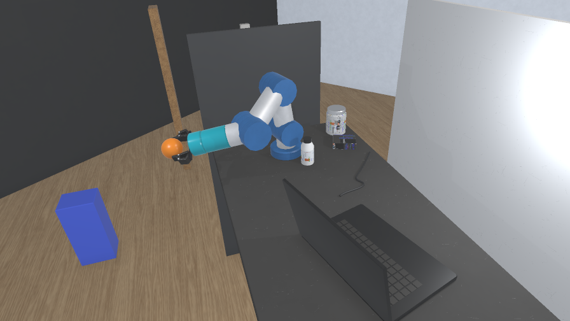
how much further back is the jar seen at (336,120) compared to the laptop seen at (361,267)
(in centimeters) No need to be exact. The jar seen at (336,120) is farther by 71 cm.
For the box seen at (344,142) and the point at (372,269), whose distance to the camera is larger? The box seen at (344,142) is further away.
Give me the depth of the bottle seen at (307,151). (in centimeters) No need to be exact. Roughly 120 cm from the viewpoint.
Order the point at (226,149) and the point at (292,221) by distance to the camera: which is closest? I'd say the point at (292,221).
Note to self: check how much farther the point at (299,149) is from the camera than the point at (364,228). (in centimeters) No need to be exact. The point at (299,149) sits 34 cm further back.
